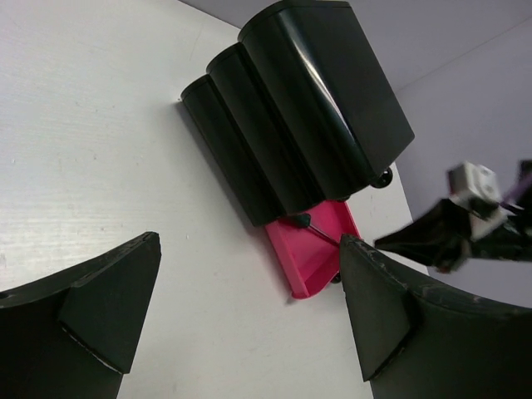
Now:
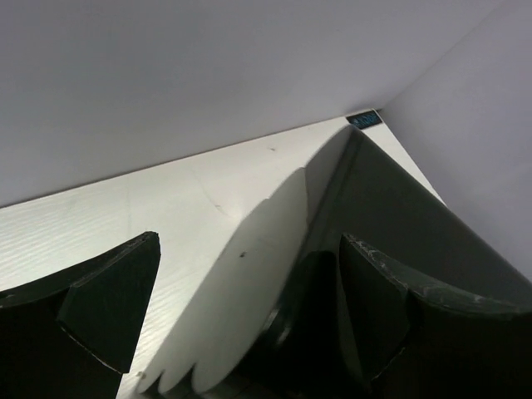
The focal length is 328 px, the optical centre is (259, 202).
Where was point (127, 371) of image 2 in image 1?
on the gripper
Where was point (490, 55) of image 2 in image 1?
[461, 77]
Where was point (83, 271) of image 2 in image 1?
on the gripper
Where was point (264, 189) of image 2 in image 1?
hidden
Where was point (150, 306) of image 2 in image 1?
[193, 75]
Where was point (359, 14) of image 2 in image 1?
out of view
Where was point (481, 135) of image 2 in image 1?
[439, 134]
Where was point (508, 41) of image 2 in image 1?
[475, 70]
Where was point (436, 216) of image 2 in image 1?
[370, 59]
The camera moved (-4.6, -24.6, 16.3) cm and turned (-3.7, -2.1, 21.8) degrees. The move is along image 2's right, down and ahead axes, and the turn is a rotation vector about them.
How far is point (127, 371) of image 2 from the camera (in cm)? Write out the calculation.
Same point in image 1: it moves with the camera, so can't triangulate
Depth ≈ 11.6 cm
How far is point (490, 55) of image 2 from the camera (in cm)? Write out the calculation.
Same point in image 1: (461, 77)
Lens distortion: small
Without the rotation = (461, 77) rotated by (3.7, 2.1, -21.8) degrees = (416, -24)
Shift in y = -24 - 55 = -79 px
Pixels from centre = -24 - 202 = -226 px
Depth = (focal length × move down - pixels from centre × move ahead) / shift = (328 × (-24.6) - (-226) × 16.3) / (-79) = (-8068.8 - (-3683.8)) / (-79) = -4385 / (-79) = 55.5 cm
